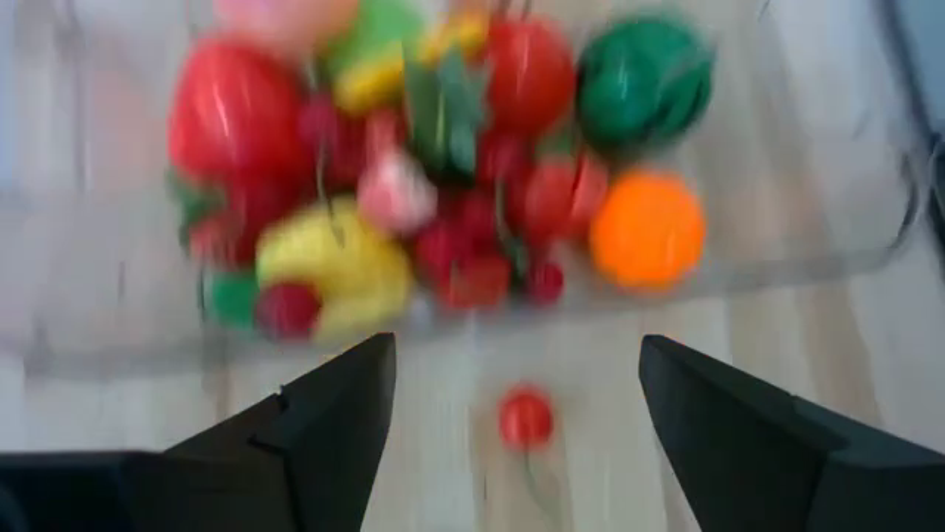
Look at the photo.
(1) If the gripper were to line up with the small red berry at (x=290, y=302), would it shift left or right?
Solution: Left.
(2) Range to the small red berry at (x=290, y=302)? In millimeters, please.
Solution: ~157 millimeters.
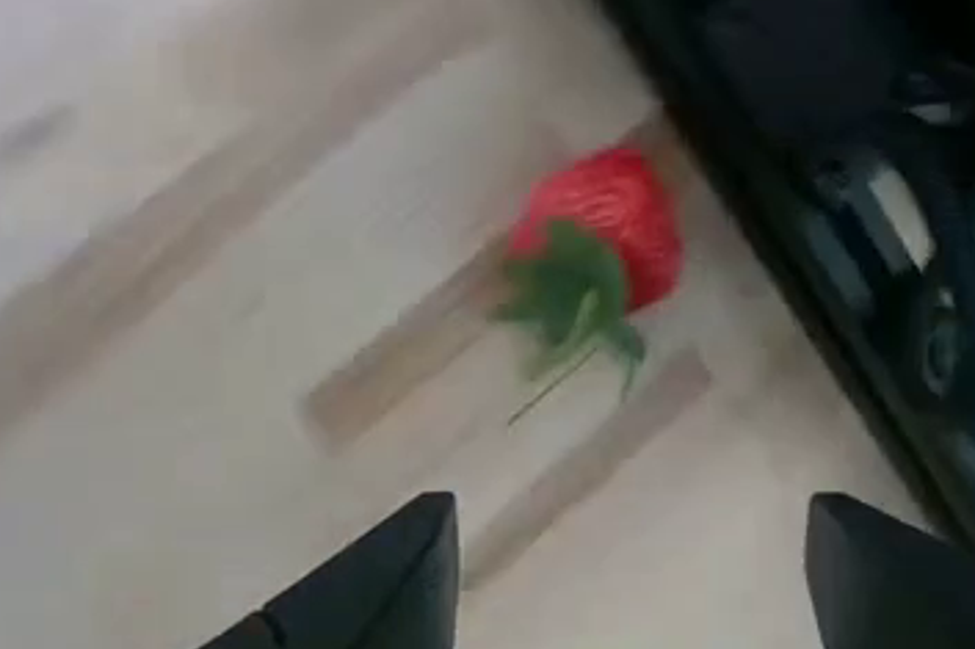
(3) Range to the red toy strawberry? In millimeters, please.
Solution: ~180 millimeters.
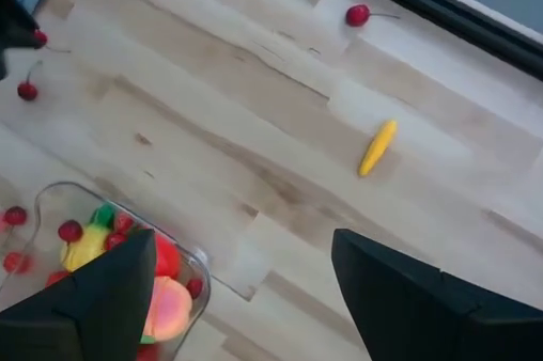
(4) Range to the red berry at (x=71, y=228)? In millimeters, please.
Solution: ~342 millimeters.
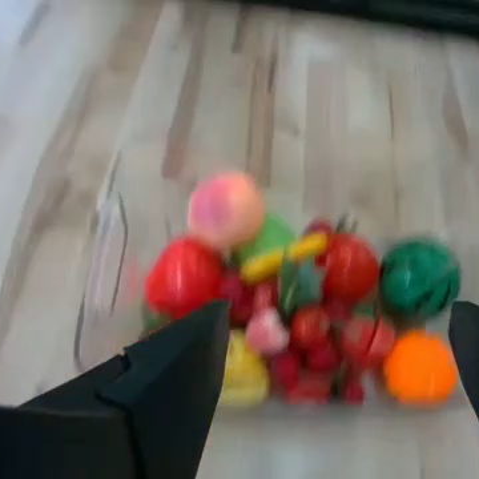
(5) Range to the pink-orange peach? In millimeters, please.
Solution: ~280 millimeters.
